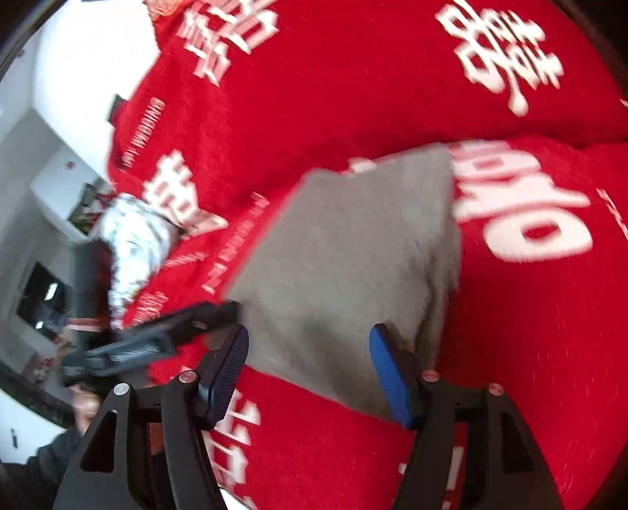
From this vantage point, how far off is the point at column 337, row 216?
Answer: 23.5 cm
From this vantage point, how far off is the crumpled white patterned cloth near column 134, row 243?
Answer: 66.6 cm
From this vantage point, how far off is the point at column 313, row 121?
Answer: 32.6 cm
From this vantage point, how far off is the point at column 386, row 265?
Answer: 17.5 cm
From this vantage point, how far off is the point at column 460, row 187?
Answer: 22.2 cm
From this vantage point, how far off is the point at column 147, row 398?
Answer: 6.2 cm
